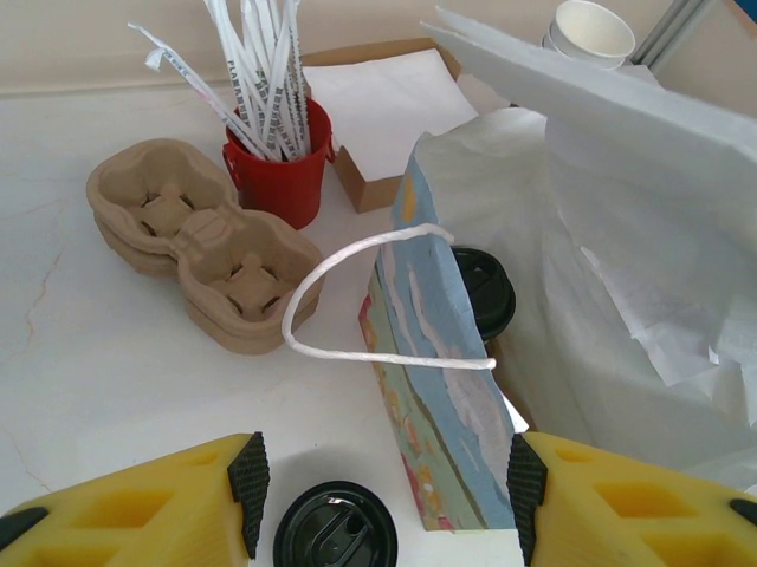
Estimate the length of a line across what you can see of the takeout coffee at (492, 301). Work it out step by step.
True size ≈ 7.4 cm
Edge pixels: (476, 248), (502, 331)
Apparent size = √((502 − 476)² + (331 − 248)²) = 87 px
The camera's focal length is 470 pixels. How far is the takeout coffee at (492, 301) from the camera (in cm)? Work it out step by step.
Distance = focal length × true size / apparent size = 470 × 7.4 / 87 = 40.0 cm
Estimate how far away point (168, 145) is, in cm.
42.3
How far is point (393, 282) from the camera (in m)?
0.316
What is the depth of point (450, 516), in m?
0.331
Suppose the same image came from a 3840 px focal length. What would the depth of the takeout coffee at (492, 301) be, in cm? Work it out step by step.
Distance = focal length × true size / apparent size = 3840 × 7.4 / 87 = 326.6 cm
